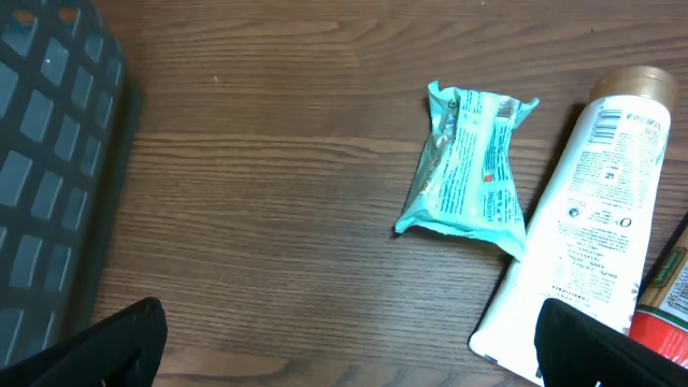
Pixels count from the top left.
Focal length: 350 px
To be level with the gold cap at (643, 81), the gripper must still advance 6.3 inches.
The left/right gap between the gripper fingers and the teal packet at (462, 202) measures 2.9 inches right.
For alignment with the gold cap at (643, 81), the direction of travel is right.
Aiming the end effector at the gold cap at (643, 81) requires, in the camera image, a move up.
Along the gripper's pointing direction, the teal packet at (462, 202) lies ahead of the fingertips by 4.9 inches.
